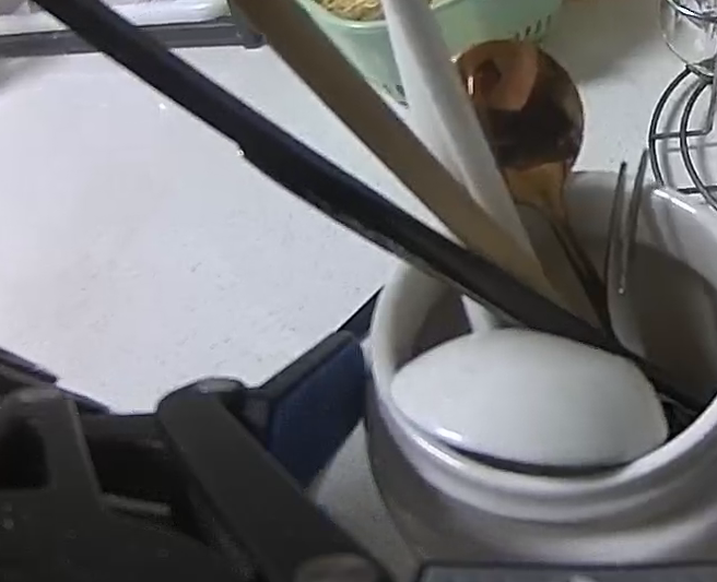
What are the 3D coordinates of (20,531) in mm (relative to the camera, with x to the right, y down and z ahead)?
(-30, 21, 64)

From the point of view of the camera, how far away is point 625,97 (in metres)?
0.344

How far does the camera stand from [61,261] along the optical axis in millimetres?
381

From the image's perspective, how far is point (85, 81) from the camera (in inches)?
19.14

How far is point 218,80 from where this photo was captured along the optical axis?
17.40 inches

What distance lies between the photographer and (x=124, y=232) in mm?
380

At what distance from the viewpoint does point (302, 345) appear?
0.308m

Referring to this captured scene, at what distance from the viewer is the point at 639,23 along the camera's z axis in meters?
0.376

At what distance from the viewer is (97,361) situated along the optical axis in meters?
0.332

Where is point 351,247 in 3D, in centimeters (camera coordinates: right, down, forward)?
(-0.3, -1.8, 33.4)

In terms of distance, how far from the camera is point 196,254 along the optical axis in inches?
14.05

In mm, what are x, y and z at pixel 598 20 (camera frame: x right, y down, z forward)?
(121, -139, 386)
